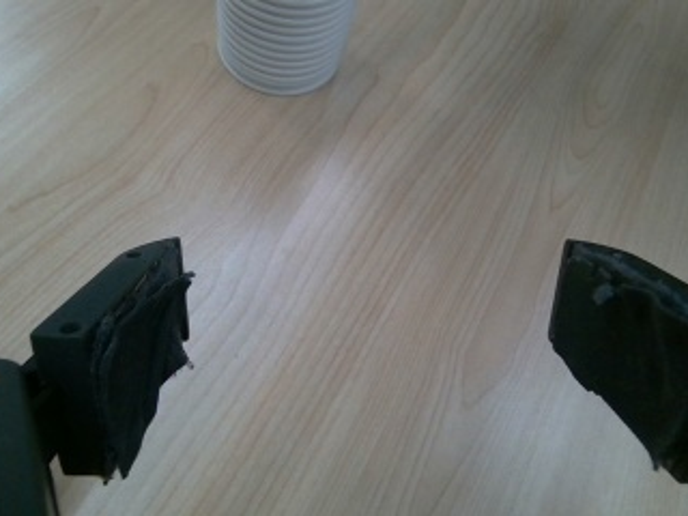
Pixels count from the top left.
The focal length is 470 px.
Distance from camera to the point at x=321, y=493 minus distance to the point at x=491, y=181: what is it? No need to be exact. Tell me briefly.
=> Roughly -8 cm.
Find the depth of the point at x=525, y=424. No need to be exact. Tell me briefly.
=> Roughly 22 cm from the viewpoint.
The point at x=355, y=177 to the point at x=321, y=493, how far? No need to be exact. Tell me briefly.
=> Looks like 15 cm.
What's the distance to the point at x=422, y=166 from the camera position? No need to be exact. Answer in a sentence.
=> It's about 26 cm away.
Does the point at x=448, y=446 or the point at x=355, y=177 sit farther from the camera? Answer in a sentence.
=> That would be the point at x=355, y=177.
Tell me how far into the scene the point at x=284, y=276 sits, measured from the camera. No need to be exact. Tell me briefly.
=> Looks like 22 cm.
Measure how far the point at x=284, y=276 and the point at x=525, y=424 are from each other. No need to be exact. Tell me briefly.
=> Somewhere around 13 cm.
